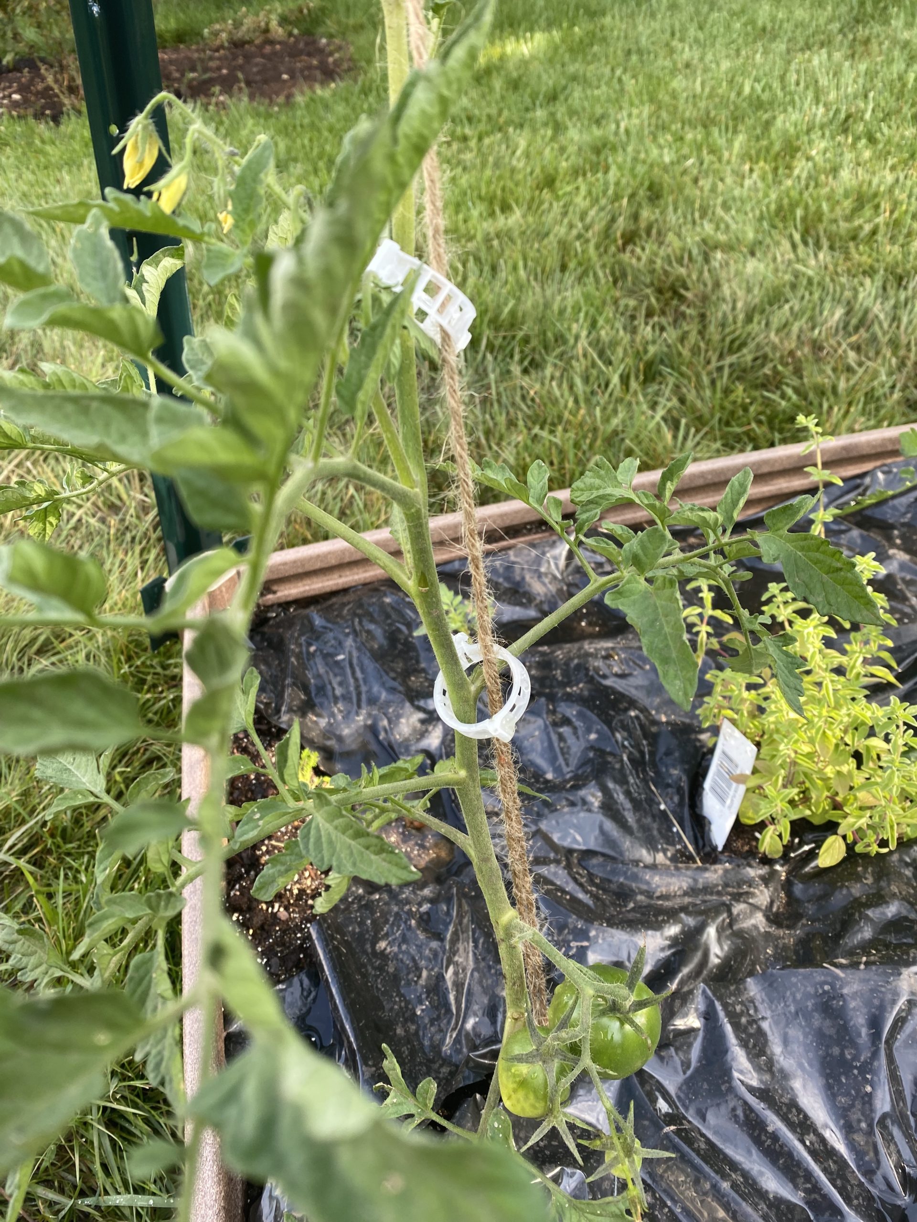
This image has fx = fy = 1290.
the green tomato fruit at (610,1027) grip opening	4 centimeters
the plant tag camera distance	72 centimeters
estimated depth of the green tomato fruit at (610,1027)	48 centimeters
